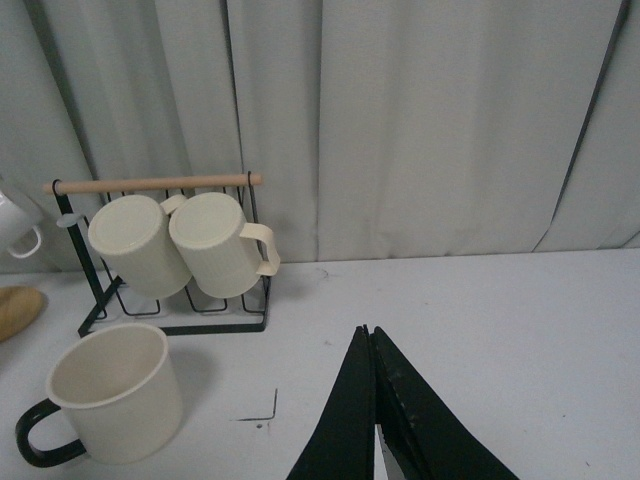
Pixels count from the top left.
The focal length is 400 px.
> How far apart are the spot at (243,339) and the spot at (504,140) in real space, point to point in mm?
~405 millimetres
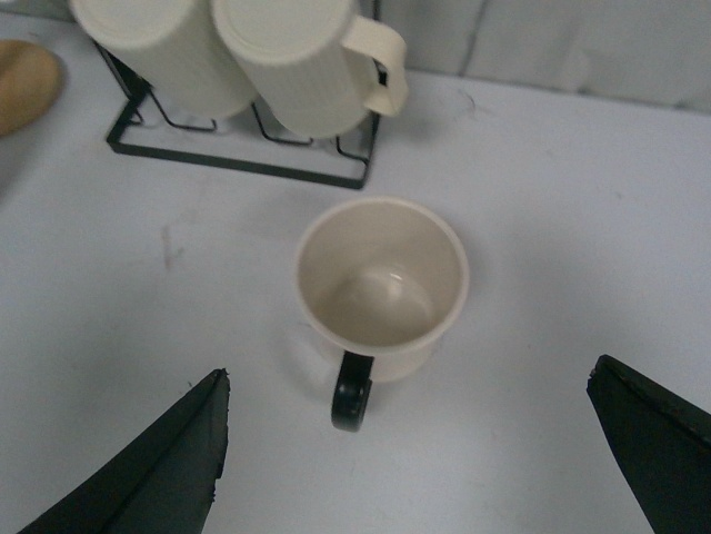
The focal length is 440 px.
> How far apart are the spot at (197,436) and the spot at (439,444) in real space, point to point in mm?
~224 millimetres
